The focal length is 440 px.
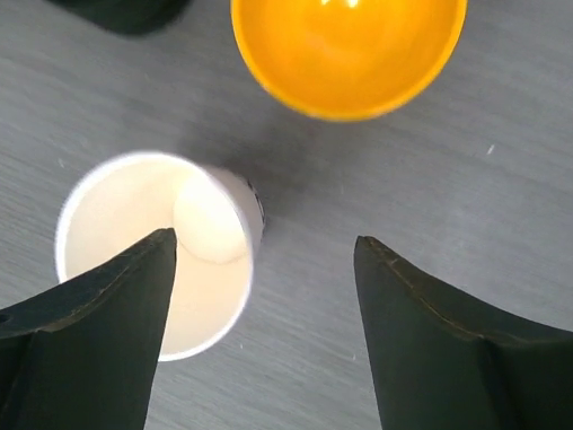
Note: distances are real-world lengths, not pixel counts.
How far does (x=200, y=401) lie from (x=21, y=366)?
28.1 cm

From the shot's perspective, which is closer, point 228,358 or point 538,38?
point 538,38

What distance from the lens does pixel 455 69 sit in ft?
0.856

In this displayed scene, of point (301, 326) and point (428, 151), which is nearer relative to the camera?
point (428, 151)

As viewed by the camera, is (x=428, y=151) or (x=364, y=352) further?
(x=364, y=352)

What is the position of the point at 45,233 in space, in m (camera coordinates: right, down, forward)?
(-0.172, 0.013, 0.308)

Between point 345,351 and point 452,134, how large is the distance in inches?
6.09

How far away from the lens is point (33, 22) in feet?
0.931

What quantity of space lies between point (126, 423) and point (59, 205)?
0.240 metres

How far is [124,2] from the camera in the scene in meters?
0.229

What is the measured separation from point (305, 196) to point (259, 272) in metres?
0.059

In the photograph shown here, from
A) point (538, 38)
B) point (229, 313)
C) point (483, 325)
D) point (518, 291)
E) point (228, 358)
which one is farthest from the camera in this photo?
point (228, 358)

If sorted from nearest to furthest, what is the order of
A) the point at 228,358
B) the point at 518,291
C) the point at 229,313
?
the point at 229,313
the point at 518,291
the point at 228,358

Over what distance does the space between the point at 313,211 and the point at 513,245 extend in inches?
4.90

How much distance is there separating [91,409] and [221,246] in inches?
7.79

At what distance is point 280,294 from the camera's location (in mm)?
297

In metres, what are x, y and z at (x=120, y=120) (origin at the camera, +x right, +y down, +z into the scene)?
(-0.111, -0.063, 0.289)

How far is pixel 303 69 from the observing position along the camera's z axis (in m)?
0.238

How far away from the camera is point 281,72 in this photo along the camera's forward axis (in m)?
0.228

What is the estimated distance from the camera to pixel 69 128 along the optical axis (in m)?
0.293

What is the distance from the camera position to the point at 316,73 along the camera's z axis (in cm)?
23.9

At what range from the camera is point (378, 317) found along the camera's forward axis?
0.121 m

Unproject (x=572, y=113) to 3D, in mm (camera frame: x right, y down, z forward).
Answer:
(167, -59, 258)
